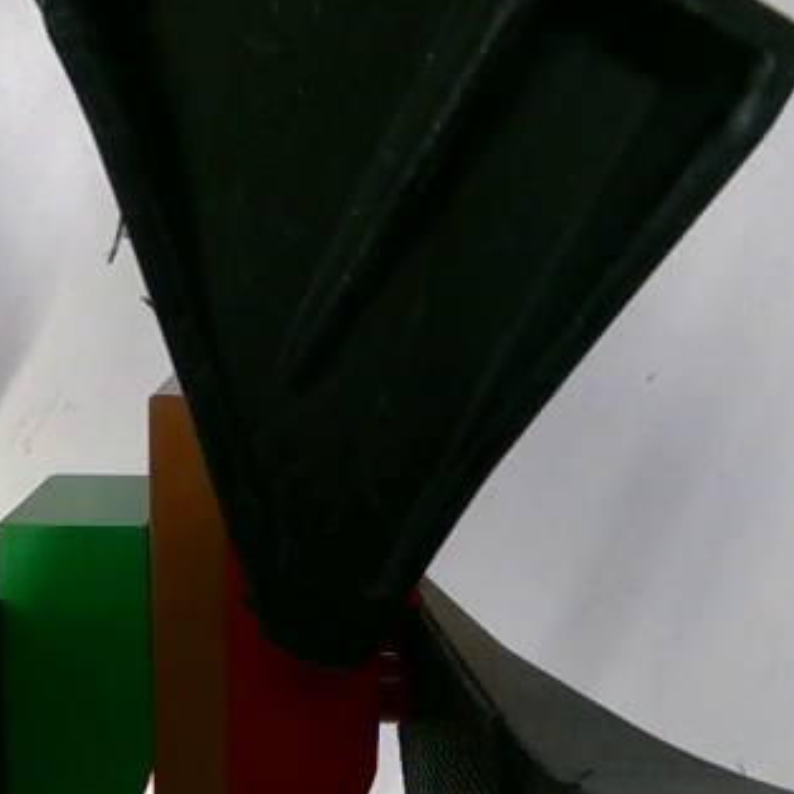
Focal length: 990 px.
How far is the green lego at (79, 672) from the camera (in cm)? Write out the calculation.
True size ~ 1.9 cm
Opposite edges: (4, 674), (150, 671)
Apparent size = sqrt((150 - 4)**2 + (674 - 671)**2) = 146 px
Depth = focal length * true size / apparent size = 990 * 1.9 / 146 = 12.9 cm
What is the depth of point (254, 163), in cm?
9.8
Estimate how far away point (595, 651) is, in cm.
33.9
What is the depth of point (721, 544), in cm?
34.0
